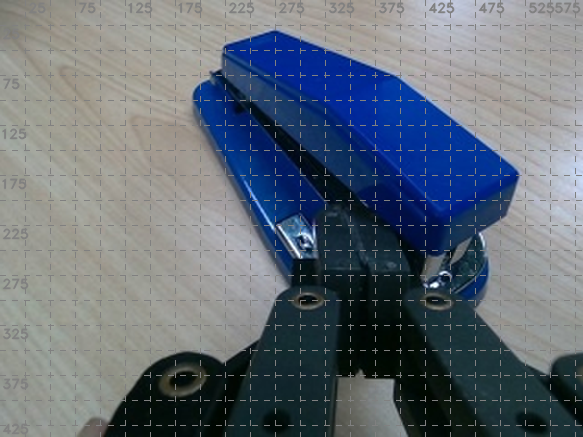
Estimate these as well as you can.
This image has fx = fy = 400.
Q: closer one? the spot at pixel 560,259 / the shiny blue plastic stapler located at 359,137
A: shiny blue plastic stapler located at 359,137
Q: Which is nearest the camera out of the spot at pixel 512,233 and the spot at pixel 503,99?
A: spot at pixel 512,233
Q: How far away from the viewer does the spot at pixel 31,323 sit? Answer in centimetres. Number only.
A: 12.7
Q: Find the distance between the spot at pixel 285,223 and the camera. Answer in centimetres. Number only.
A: 11.6
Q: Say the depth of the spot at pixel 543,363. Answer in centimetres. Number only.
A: 10.9
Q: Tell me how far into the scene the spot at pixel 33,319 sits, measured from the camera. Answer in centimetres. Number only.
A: 12.8
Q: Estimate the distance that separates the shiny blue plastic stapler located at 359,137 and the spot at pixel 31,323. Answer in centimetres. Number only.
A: 11.5
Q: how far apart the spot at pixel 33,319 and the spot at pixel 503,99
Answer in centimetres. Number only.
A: 20.2
